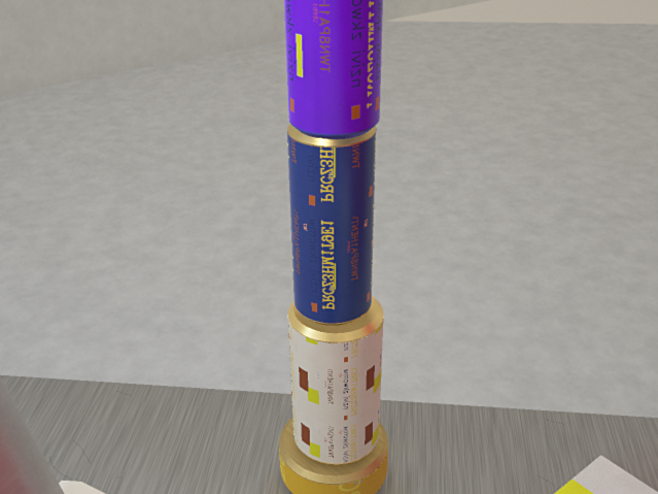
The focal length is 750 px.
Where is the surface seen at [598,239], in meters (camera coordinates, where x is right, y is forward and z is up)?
(0.849, 2.382, 0.022)

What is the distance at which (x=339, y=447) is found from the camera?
0.539 m

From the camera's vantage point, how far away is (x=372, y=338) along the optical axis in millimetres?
501

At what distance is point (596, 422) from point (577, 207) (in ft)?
6.696

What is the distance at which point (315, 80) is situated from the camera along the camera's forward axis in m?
0.405

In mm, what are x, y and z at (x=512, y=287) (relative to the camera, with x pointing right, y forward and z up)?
(525, 2159, -115)

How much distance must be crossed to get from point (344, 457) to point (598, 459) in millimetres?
202

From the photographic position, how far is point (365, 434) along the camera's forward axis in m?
0.542

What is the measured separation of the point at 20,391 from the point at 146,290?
4.937 feet

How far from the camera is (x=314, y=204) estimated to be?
449 mm

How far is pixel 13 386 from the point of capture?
2.239 ft

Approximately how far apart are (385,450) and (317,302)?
0.503 ft

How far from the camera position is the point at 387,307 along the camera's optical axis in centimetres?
207.7

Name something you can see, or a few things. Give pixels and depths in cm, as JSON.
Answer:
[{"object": "can", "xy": [336, 385], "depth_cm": 50.8}]

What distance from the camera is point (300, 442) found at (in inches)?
21.91
